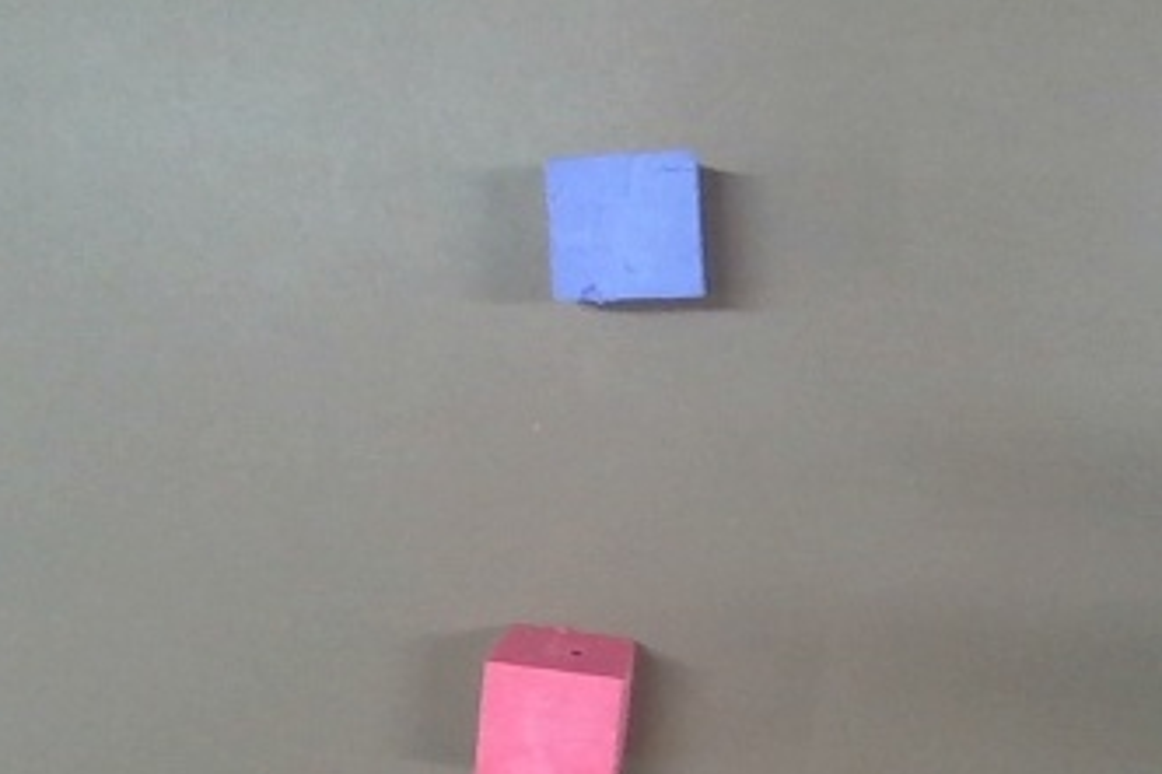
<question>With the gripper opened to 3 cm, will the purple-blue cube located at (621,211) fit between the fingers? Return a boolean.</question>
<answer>False</answer>
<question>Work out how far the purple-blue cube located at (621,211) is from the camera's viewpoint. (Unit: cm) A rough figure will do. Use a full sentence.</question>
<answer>The camera is separated from the purple-blue cube located at (621,211) by 55 cm.</answer>
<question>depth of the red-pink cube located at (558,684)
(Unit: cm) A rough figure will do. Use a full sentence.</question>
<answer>The z-distance from the camera to the red-pink cube located at (558,684) is 58 cm.</answer>
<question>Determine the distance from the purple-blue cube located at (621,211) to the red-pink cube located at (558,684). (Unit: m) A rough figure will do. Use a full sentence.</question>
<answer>Going straight from the purple-blue cube located at (621,211) to the red-pink cube located at (558,684) covers 0.20 m.</answer>
